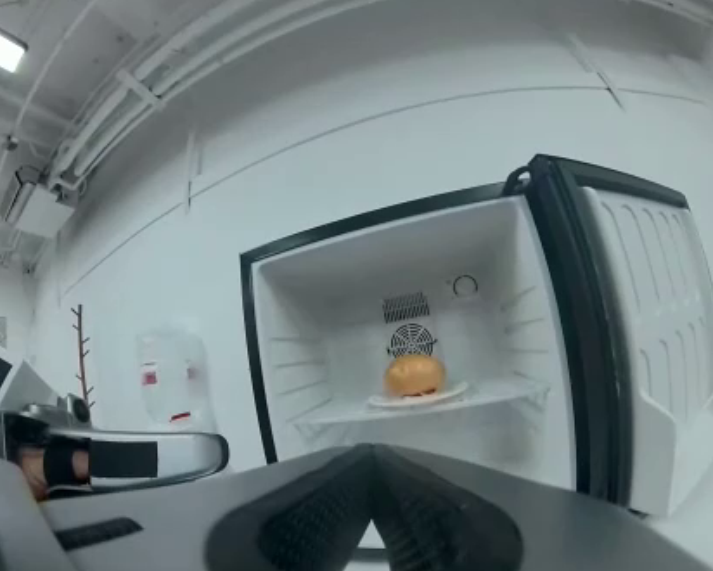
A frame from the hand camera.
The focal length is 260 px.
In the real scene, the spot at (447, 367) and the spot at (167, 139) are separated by 2.54 m, point to point.
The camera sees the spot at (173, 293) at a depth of 1.38 m.
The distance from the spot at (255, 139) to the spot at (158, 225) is 0.88 m.
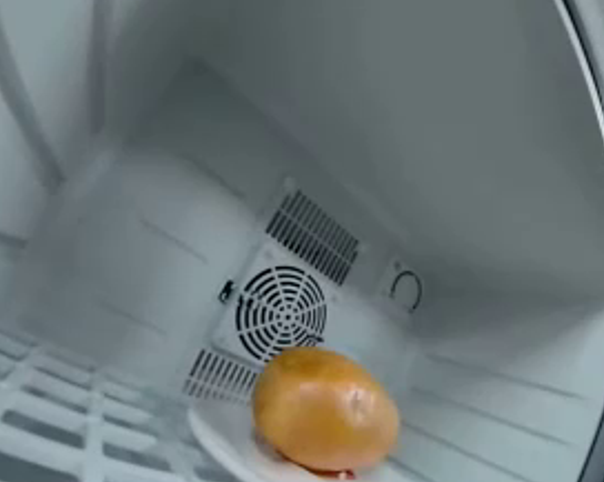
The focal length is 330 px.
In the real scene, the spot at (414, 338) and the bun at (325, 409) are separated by 0.24 m, point to point.
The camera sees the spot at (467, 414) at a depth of 0.26 m.
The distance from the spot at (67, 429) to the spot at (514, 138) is 0.26 m.
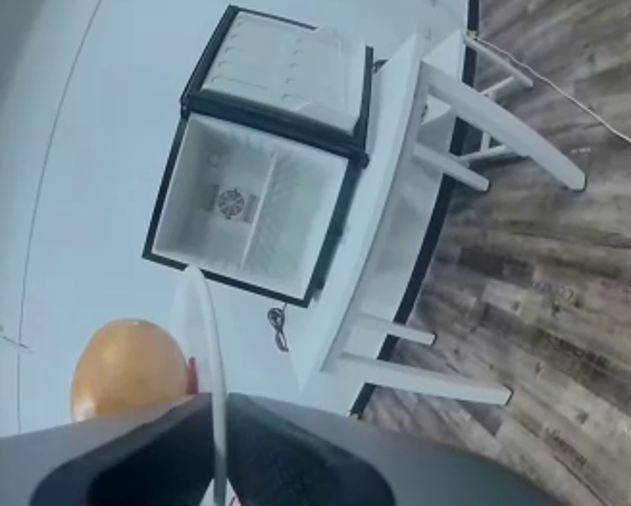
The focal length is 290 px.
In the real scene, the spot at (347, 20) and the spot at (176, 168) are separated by 1.36 m, point to point.
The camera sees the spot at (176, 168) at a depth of 0.64 m.
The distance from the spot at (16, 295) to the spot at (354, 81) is 2.01 m.
